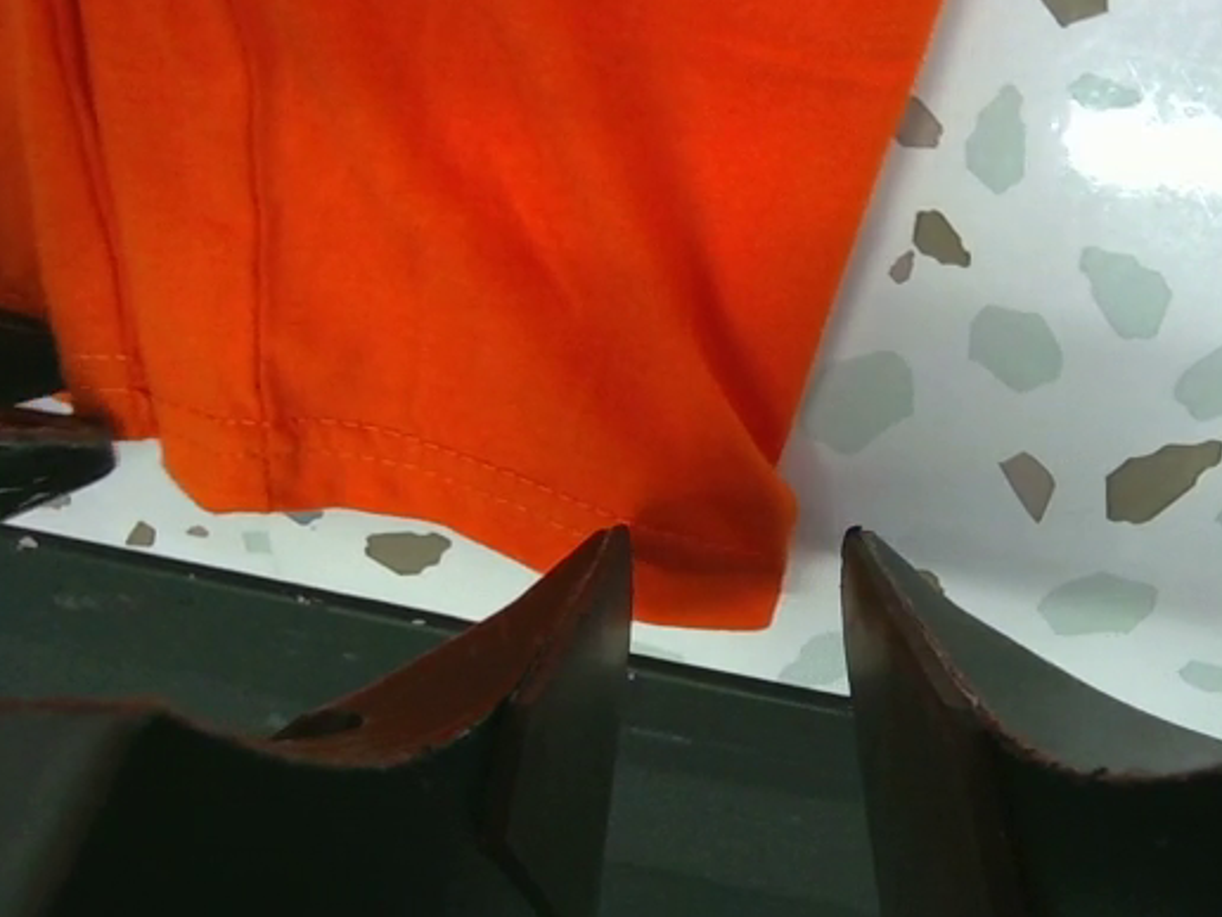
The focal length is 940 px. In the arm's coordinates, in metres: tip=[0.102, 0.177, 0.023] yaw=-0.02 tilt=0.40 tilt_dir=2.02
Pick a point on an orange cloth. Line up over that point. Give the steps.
Orange cloth: at (422, 188)
Where the gripper would land: (743, 527)
Offset right in the picture ≈ -0.046 m
Offset up in the picture ≈ 0.055 m
Picture right, in the arm's axes = (cos(yaw), sin(yaw)) = (cos(-0.02), sin(-0.02)) = (1.000, -0.020)
Picture up, in the arm's axes = (-sin(yaw), cos(yaw)) = (0.020, 1.000)
Move = offset right · picture right + offset up · picture up = -0.046 · (1.000, -0.020) + 0.055 · (0.020, 1.000) = (-0.045, 0.056) m
Target = tip + move = (0.102, 0.177) + (-0.045, 0.056) = (0.057, 0.233) m
Length of the move = √((-0.045)² + 0.056²) = 0.072 m
Lined up before moving (within 0.02 m)? 0.072 ≥ 0.02, so no
